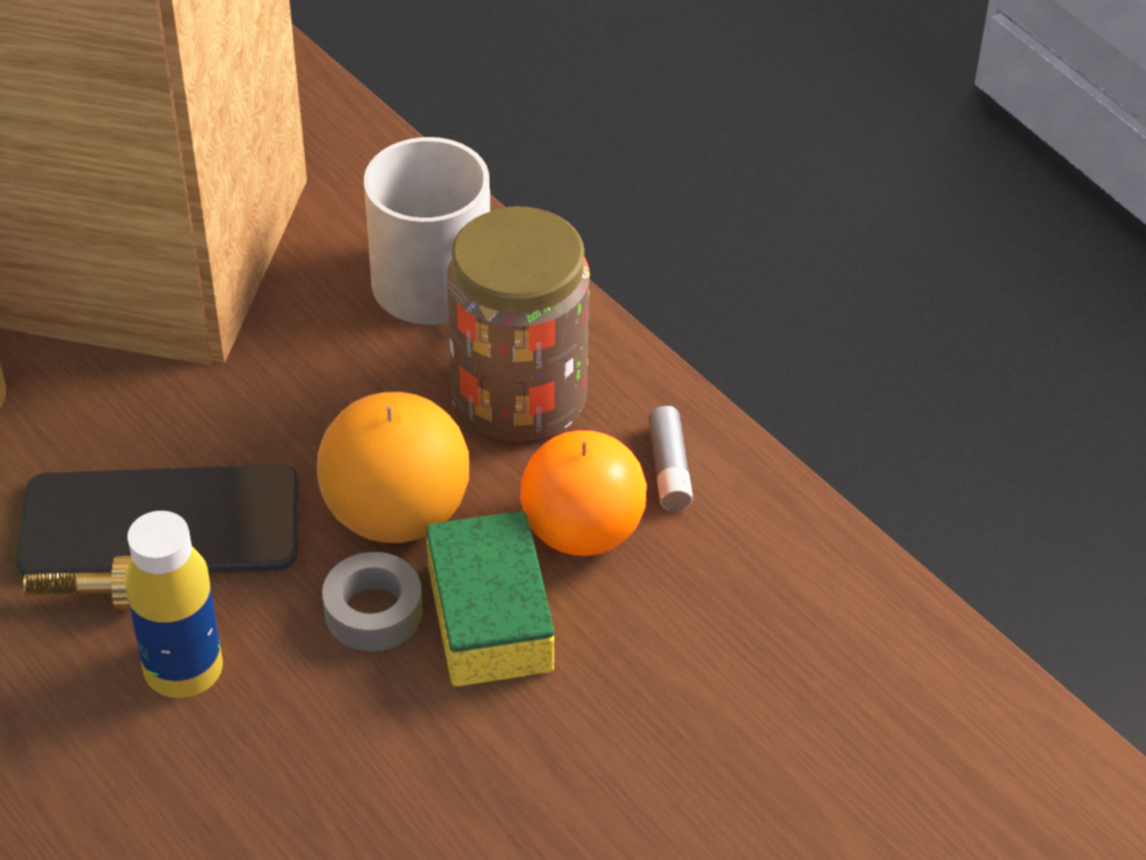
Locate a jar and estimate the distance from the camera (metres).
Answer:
(518, 323), 1.300 metres

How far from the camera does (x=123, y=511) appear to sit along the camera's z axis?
1.33m

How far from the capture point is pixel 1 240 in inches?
54.23

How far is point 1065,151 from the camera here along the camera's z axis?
8.168 ft

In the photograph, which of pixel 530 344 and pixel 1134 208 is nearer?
pixel 530 344

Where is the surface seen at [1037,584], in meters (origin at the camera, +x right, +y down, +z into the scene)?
(0.417, 0.138, 2.129)

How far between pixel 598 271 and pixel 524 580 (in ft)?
3.79

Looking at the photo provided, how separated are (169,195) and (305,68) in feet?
1.01

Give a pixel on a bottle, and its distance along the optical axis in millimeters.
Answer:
(171, 607), 1198 millimeters

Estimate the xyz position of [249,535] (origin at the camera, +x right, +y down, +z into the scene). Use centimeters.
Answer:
(-18.0, 5.9, 131.9)

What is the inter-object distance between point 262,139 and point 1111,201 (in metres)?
1.29

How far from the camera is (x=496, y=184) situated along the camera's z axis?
2478 mm

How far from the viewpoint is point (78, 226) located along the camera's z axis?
1.35 meters

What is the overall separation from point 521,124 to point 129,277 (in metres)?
1.21

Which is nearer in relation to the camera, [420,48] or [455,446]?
[455,446]

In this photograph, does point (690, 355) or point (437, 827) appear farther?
point (690, 355)

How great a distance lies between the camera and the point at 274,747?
1.24m

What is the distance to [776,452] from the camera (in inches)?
54.15

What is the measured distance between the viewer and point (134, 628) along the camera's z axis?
1.23 m
